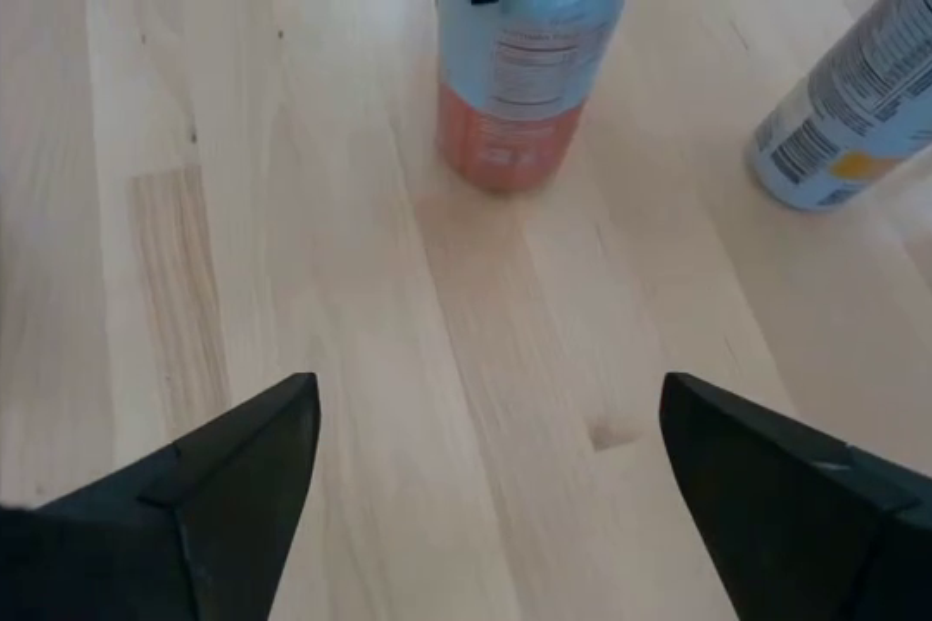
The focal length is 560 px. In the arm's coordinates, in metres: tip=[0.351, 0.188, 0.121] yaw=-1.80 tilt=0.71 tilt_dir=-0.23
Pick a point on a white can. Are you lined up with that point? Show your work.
White can: pixel (901, 80)
Where the gripper would land if lowered vertically: (466, 460)
Gap right in the picture: about 0.160 m
Gap up in the picture: about 0.129 m
Picture right, in the arm's axes = (cos(yaw), sin(yaw)) = (cos(-1.80), sin(-1.80)) = (-0.227, -0.974)
Picture up, in the arm's axes = (-sin(yaw), cos(yaw)) = (0.974, -0.227)
Move = gap right * picture right + gap up * picture up = 0.160 * (-0.227, -0.974) + 0.129 * (0.974, -0.227) = (0.089, -0.185) m
Goal = tip + move = (0.351, 0.188) + (0.089, -0.185) = (0.440, 0.003) m
Distance to move = sqrt(0.089^2 + (-0.185)^2) = 0.205 m
Lined up (within 0.02 m)? 0.205 >= 0.02, so no
